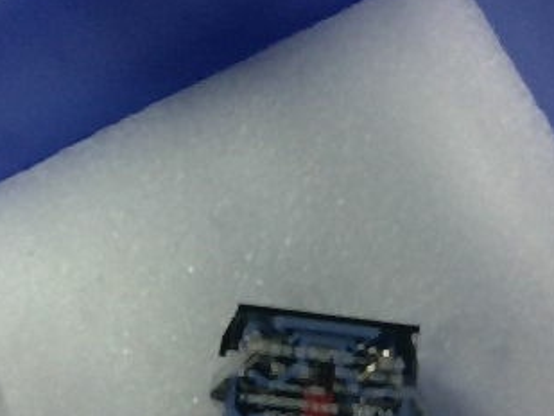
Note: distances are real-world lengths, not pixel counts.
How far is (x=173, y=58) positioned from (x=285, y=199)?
3.9 cm

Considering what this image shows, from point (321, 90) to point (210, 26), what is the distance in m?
0.029

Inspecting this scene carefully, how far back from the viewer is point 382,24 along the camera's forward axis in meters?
0.190

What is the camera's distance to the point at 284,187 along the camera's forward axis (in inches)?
7.18

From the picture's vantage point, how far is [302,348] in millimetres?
141

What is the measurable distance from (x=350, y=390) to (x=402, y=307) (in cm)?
4.1

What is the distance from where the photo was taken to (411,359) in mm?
143

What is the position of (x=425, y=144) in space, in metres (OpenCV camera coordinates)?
(0.032, -0.014, 0.185)

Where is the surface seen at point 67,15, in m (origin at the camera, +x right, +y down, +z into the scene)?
(-0.040, -0.037, 0.157)

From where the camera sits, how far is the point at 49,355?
0.570ft

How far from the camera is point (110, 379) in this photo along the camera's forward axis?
0.567 ft

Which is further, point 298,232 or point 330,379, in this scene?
point 298,232

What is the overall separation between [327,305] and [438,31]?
0.218 ft

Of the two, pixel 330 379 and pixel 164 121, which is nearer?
pixel 330 379

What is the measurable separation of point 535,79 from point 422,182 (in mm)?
32

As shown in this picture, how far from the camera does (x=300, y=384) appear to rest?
0.457 ft

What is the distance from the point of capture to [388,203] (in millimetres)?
182

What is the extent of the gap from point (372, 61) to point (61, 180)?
7.4 cm

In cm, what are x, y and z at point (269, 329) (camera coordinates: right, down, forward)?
(-0.1, 2.1, 14.2)

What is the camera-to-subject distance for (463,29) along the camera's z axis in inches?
7.47

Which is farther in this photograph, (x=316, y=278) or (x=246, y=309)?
(x=316, y=278)
